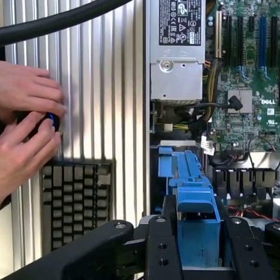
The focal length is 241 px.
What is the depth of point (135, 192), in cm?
46.2
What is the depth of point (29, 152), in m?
0.369
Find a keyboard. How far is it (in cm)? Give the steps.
Location: (77, 201)
Edge pixels: (41, 207), (111, 206)
Size in pixels = sqrt((111 - 41)^2 + (207 - 206)^2) = 70 px
Actual size: about 12.5 cm
Depth = focal length * actual size / size in pixels = 241 * 12.5 / 70 = 43.0 cm
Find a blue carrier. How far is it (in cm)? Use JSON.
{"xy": [194, 197], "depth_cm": 11.9}
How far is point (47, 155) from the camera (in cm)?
39.4
